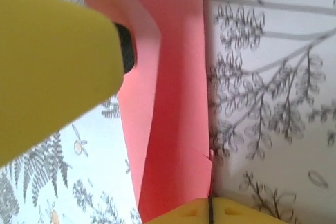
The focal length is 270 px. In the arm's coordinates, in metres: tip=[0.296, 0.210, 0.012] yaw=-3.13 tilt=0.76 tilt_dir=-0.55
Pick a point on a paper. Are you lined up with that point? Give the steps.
Paper: pixel (171, 82)
Spot straight below the gripper: (216, 209)
Error right in the image ≈ -0.014 m
Error up in the image ≈ 0.045 m
Image right, in the arm's axes = (cos(yaw), sin(yaw)) = (cos(-3.13), sin(-3.13)) = (-1.000, -0.012)
Image up, in the arm's axes = (-sin(yaw), cos(yaw)) = (0.012, -1.000)
Move = error right · image right + error up · image up = -0.014 · (-1.000, -0.012) + 0.045 · (0.012, -1.000) = (0.015, -0.045) m
New position = tip + move = (0.296, 0.210) + (0.015, -0.045) = (0.311, 0.165) m
Distance to move = √(0.015² + (-0.045)²) = 0.047 m
Lined up (within 0.02 m)? 0.047 ≥ 0.02, so no
